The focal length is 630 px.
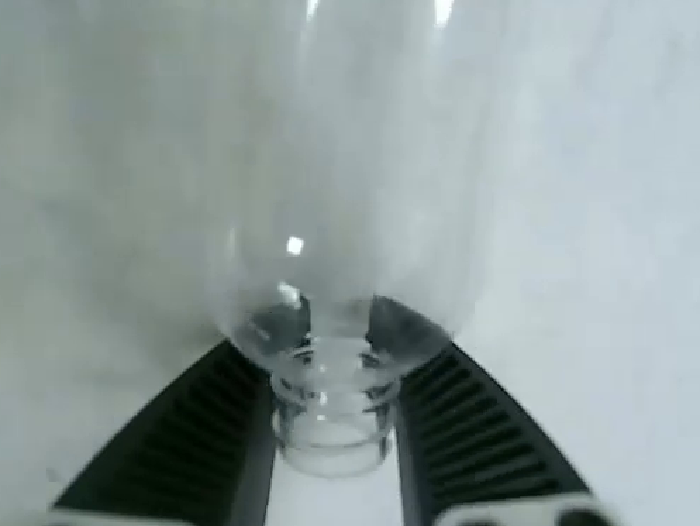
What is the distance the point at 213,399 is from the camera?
4.08 inches

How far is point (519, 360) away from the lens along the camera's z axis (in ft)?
0.427

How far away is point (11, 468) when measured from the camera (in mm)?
118

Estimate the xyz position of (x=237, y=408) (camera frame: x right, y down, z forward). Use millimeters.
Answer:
(-18, 23, 103)

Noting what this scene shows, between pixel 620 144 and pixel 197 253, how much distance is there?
83 mm

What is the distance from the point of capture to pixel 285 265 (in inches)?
4.73

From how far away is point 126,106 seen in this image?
0.105 meters

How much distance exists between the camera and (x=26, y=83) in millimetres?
101

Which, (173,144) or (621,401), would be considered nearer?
(173,144)

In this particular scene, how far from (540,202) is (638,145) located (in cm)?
2.2

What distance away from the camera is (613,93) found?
0.118 metres

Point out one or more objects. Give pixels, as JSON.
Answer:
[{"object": "topless clear bottle", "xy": [350, 130]}]

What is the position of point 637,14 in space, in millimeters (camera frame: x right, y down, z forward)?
(52, -45, 114)

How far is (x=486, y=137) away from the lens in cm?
11.6

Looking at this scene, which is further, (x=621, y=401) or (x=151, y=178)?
(x=621, y=401)

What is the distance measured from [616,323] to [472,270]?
0.115 feet

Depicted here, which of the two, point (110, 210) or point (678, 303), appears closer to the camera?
point (110, 210)

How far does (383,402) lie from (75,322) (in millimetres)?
56
